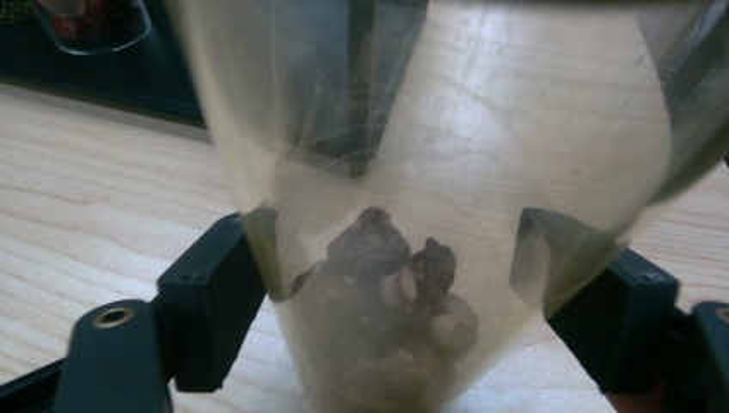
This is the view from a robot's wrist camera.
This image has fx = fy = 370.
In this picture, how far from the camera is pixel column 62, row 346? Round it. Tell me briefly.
The camera is 14 cm from pixel column 62, row 346.
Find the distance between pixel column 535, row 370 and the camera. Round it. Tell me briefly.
I'd estimate 14 cm.
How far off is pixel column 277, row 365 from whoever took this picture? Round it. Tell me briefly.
Looks like 14 cm.
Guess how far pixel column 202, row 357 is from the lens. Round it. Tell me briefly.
Roughly 7 cm from the viewpoint.
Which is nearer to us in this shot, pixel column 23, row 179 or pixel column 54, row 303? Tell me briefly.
Pixel column 54, row 303 is closest.
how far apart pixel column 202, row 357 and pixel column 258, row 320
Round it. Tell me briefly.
About 8 cm apart.
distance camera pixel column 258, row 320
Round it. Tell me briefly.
The camera is 15 cm from pixel column 258, row 320.
